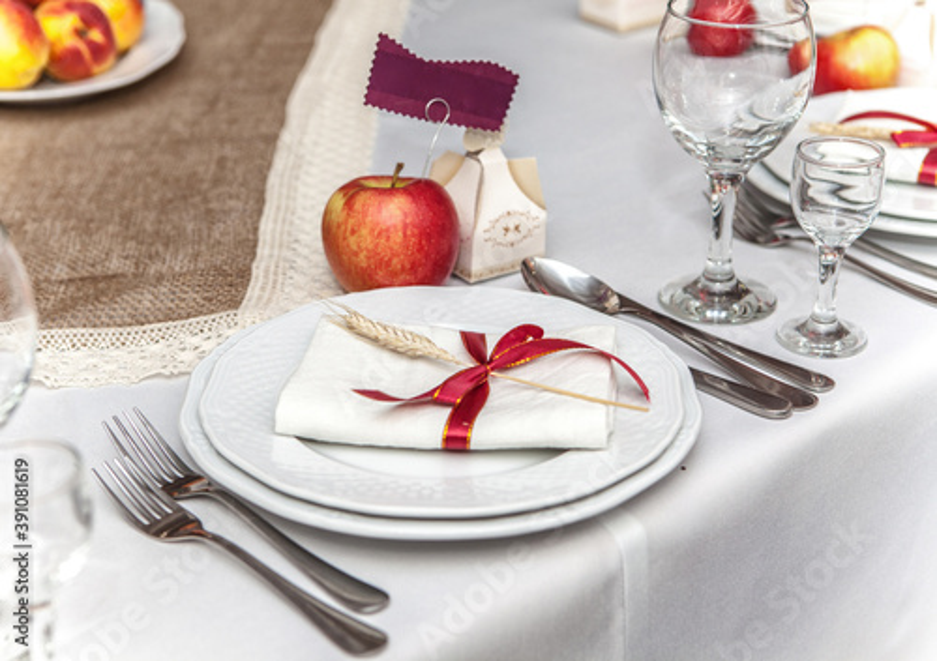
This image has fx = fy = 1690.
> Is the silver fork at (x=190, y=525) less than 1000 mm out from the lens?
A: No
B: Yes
B: Yes
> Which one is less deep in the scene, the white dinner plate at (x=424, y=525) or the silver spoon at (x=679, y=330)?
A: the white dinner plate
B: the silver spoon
A: the white dinner plate
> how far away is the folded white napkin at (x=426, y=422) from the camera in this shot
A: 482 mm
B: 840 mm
B: 840 mm
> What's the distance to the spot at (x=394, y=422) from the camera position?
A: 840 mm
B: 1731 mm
A: 840 mm
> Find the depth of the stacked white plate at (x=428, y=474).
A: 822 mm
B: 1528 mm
A: 822 mm
